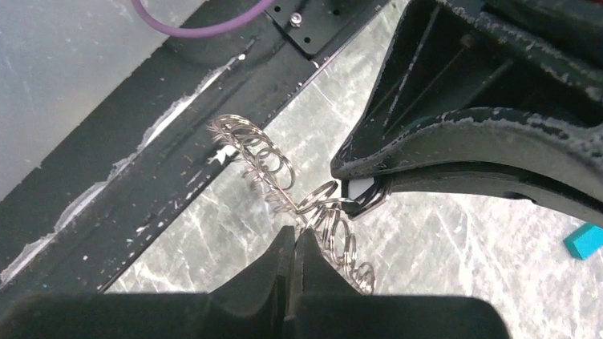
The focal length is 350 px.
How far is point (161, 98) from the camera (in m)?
0.32
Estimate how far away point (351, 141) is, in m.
0.15
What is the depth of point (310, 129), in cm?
34.6
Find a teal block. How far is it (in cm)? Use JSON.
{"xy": [591, 236], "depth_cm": 37.5}
